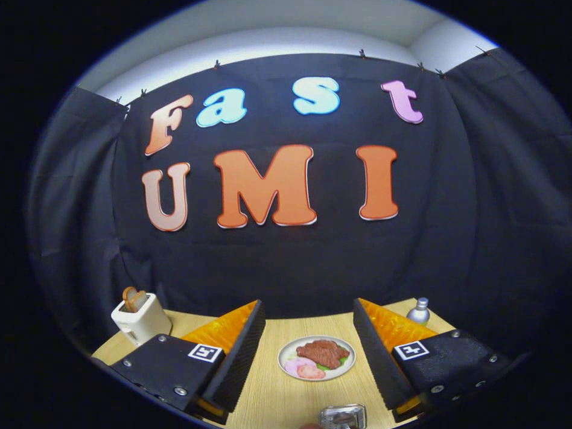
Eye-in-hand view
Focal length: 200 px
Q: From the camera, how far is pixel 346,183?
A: 66.3 centimeters
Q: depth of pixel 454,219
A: 62.6 centimeters
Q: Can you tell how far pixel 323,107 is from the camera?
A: 64.8 centimeters
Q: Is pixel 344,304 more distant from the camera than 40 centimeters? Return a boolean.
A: true
